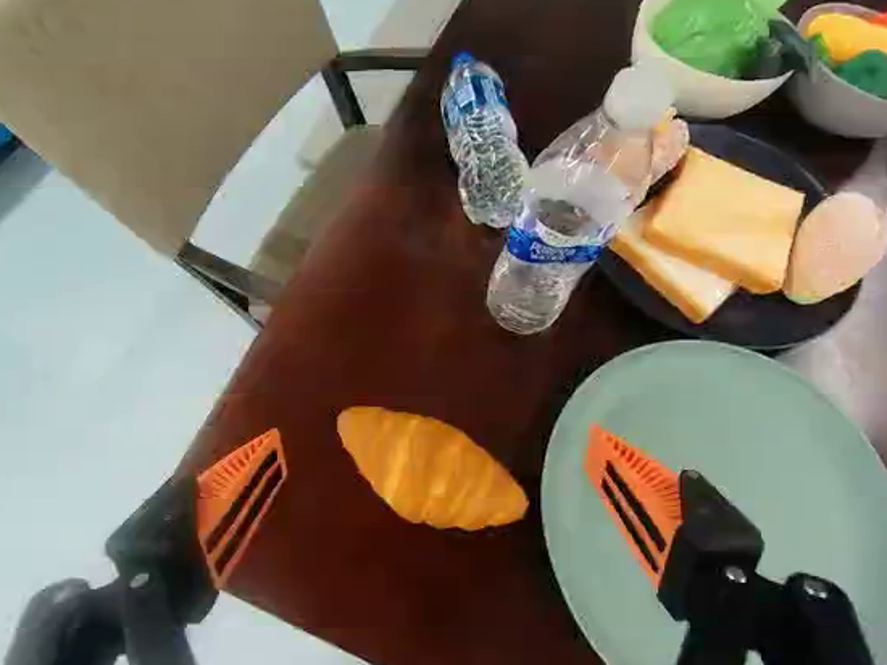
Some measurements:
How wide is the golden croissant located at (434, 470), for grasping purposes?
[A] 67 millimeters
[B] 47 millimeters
[A] 67 millimeters
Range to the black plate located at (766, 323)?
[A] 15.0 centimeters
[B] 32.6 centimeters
[B] 32.6 centimeters
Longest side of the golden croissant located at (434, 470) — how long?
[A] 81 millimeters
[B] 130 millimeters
[B] 130 millimeters
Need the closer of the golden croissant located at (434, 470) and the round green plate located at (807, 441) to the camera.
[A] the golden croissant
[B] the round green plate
[A] the golden croissant
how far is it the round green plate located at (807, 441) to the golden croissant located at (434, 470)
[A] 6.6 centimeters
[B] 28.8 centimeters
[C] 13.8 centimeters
[B] 28.8 centimeters
